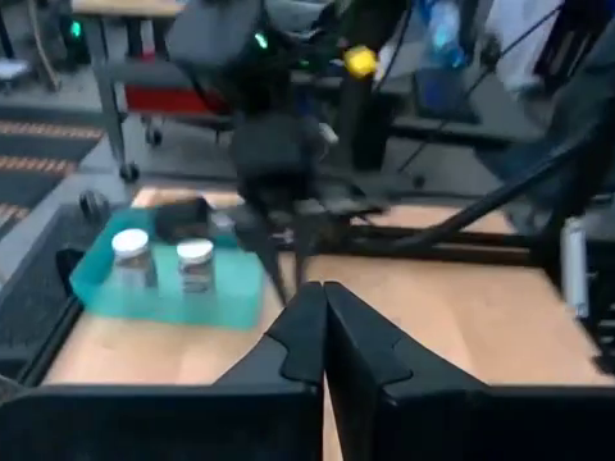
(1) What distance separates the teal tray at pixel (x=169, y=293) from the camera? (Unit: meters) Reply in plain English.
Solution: Measured from the camera, the teal tray at pixel (x=169, y=293) is 0.537 meters away.
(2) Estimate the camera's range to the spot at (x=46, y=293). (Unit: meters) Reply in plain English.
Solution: The spot at (x=46, y=293) is at a depth of 0.936 meters.
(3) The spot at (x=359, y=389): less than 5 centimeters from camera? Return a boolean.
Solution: False
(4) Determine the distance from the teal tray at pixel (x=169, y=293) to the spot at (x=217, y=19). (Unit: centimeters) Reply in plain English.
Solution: The estimated distance from the spot at (x=217, y=19) to the teal tray at pixel (x=169, y=293) is 37.1 centimeters.
